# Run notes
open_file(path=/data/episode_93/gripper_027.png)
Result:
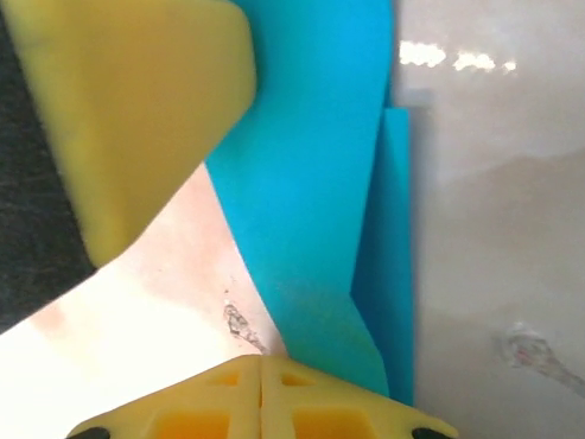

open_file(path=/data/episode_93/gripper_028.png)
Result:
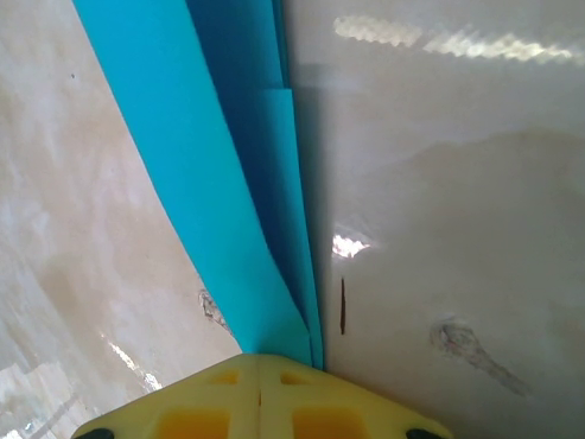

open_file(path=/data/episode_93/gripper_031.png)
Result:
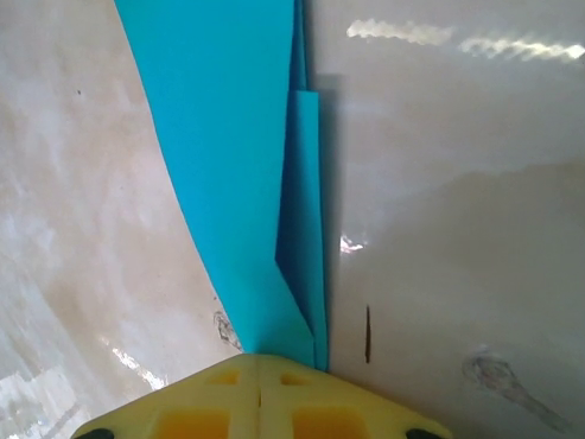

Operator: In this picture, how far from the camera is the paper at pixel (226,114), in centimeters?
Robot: I'd say 7.5 cm.
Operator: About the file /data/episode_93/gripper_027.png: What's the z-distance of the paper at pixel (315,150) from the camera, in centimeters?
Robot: I'd estimate 7.4 cm.
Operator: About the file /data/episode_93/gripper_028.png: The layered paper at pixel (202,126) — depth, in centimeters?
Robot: Maybe 7.6 cm.
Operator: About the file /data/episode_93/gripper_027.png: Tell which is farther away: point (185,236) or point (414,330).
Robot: Point (185,236) is the farther one.
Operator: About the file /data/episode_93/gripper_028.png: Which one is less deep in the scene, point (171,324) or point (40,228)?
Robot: Pretty sure it's point (171,324).
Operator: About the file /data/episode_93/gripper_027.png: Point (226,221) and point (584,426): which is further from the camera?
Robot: Farther: point (226,221)
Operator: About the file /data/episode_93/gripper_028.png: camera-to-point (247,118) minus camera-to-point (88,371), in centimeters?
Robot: That's about -7.8 cm.
